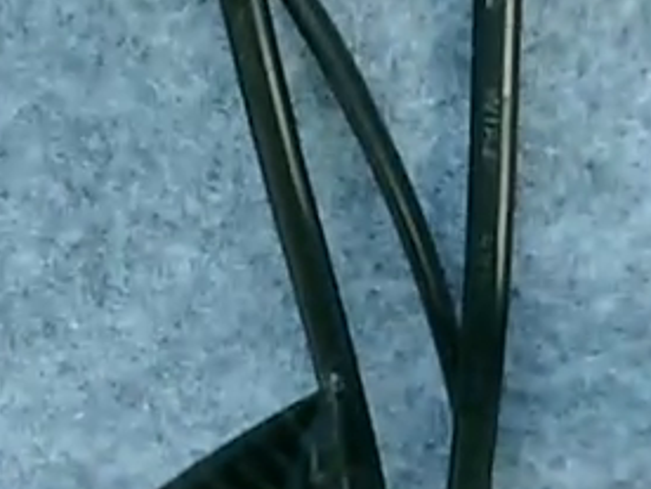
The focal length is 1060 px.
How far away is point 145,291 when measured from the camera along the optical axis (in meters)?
0.172

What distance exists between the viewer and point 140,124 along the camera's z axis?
16.5cm

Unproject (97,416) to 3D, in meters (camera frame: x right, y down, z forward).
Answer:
(-0.038, 0.029, 0.182)

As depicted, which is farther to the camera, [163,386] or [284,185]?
[163,386]

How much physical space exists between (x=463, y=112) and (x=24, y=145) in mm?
74

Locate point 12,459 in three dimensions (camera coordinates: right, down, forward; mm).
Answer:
(-55, 38, 192)

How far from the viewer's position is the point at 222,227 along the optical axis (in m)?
0.163

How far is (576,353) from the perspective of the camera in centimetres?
14.6

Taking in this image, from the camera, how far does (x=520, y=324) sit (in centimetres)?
14.8

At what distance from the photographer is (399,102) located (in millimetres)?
147

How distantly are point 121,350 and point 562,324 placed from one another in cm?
7.3

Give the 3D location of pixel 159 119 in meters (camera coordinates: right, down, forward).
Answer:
(-0.025, -0.019, 0.164)

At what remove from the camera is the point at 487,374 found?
0.144 meters

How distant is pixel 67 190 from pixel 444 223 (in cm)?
6.4

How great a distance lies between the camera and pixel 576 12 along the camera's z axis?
0.135 m

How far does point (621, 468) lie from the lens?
14.6cm

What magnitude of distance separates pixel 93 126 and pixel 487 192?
0.216 feet

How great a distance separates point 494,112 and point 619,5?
0.020 meters

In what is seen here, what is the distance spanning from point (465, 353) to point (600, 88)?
0.040 metres
